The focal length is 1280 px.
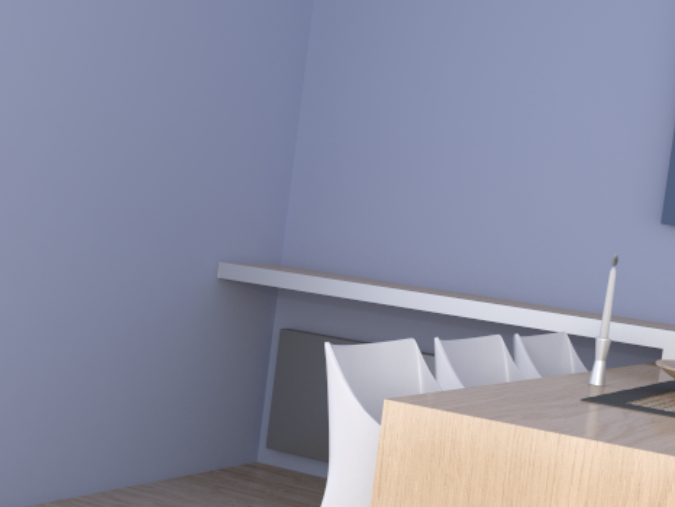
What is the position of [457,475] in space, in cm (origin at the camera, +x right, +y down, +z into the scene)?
(23, 43, 245)

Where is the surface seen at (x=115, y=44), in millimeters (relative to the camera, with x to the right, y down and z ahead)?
(-734, -690, 4325)

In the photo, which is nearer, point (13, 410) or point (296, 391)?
point (13, 410)

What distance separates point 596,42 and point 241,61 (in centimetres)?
134

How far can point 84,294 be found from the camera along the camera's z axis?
4.34 metres

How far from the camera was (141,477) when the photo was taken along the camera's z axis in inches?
186

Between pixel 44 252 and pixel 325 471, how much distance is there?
169cm

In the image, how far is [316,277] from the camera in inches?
188

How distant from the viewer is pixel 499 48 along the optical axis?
497cm

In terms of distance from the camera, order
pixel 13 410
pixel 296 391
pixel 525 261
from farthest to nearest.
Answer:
1. pixel 296 391
2. pixel 525 261
3. pixel 13 410

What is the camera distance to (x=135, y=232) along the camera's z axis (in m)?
4.53

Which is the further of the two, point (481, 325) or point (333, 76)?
point (333, 76)

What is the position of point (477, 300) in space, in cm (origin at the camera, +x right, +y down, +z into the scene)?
(49, 17, 453)

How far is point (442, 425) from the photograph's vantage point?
8.11 ft

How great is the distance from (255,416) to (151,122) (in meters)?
1.44

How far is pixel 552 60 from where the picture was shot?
4860 millimetres

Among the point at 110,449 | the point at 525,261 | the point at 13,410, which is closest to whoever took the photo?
the point at 13,410

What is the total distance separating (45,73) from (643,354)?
7.54 feet

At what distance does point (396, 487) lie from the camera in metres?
2.52

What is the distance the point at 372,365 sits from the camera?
3.07 meters

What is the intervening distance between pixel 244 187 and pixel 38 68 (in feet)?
4.06

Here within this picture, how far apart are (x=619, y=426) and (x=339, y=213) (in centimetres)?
282
